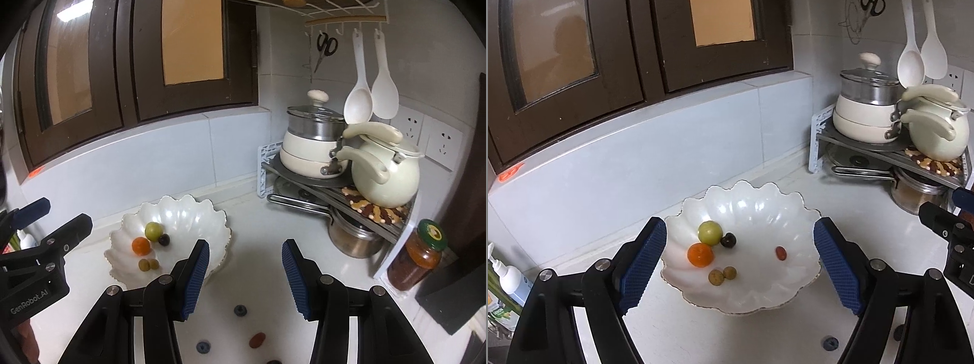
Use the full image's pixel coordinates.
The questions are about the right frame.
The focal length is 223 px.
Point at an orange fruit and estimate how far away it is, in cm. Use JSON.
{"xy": [700, 253], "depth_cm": 35.5}
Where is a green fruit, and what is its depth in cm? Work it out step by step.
Pixel: (711, 233)
Edges: (697, 228), (721, 237)
Span in the image = √((721 - 697)² + (237 - 228)²) = 26 px
True span ≈ 4.8 cm
Distance from the camera = focal length × true span / span in the image = 223 × 4.8 / 26 = 41.2 cm
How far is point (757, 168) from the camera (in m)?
0.543
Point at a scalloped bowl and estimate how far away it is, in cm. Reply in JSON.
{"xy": [742, 204], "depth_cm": 46.4}
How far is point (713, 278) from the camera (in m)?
0.321
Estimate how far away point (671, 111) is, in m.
0.367
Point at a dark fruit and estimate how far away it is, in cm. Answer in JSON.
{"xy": [728, 240], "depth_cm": 39.1}
